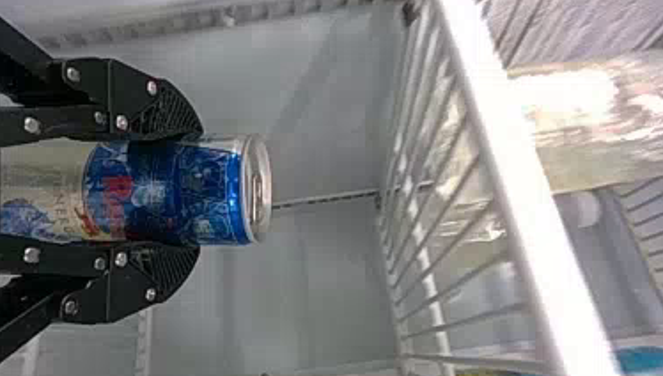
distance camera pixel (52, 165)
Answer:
about 14.9 cm
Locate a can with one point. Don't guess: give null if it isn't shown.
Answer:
(206, 190)
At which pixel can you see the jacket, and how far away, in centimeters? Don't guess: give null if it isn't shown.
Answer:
null
